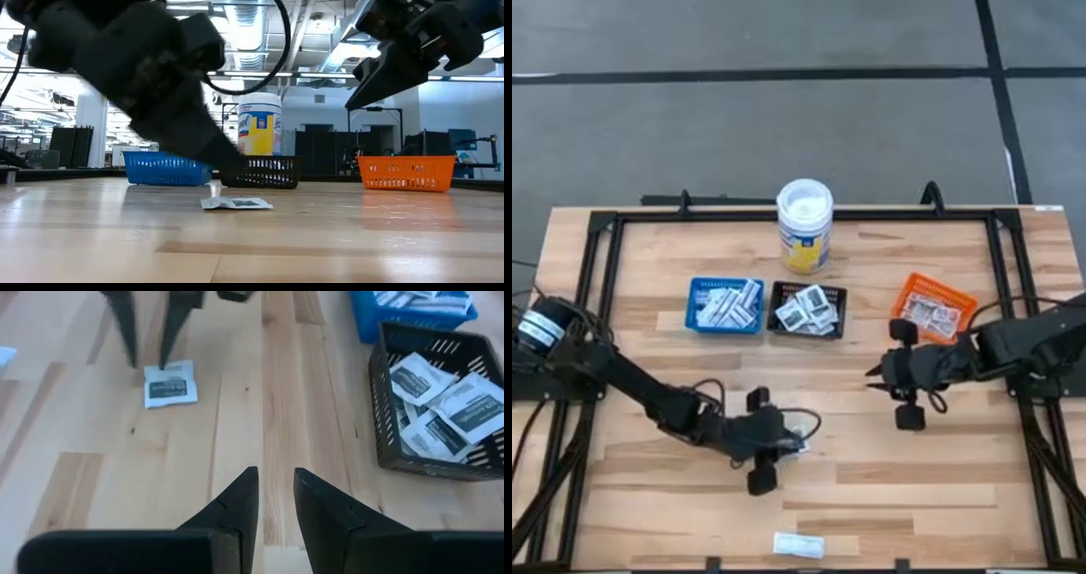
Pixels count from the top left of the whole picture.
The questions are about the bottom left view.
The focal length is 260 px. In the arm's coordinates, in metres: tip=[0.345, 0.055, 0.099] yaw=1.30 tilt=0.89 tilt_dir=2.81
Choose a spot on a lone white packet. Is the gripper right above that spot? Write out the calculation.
Lone white packet: pixel (170, 385)
Spot straight below the gripper: (256, 526)
Offset right in the picture ≈ -0.088 m
Offset up in the picture ≈ 0.133 m
Picture right, in the arm's axes = (cos(yaw), sin(yaw)) = (cos(1.30), sin(1.30)) = (0.267, 0.964)
Picture up, in the arm's axes = (-sin(yaw), cos(yaw)) = (-0.964, 0.267)
Move = offset right × picture right + offset up × picture up = -0.088 × (0.267, 0.964) + 0.133 × (-0.964, 0.267) = (-0.152, -0.049) m
Goal = tip + move = (0.345, 0.055) + (-0.152, -0.049) = (0.193, 0.006) m
Length of the move = √((-0.152)² + (-0.049)²) = 0.160 m
Lined up (within 0.02 m)? 0.160 ≥ 0.02, so no
